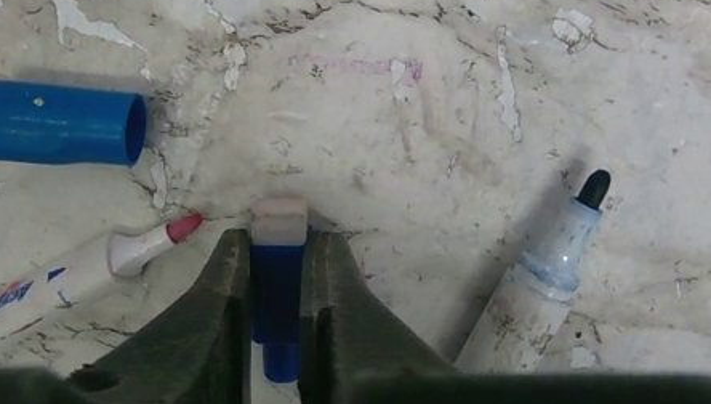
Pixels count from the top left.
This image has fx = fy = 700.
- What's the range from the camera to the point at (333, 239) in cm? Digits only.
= 13.6
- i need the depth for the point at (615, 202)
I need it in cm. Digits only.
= 14.9
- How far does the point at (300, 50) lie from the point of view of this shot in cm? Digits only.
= 13.9
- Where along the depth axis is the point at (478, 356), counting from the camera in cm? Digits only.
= 14.8
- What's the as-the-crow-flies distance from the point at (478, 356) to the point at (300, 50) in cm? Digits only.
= 7.3
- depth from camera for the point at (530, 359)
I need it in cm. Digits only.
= 14.5
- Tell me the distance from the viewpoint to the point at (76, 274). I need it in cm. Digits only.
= 14.5
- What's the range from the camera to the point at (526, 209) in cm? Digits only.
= 14.9
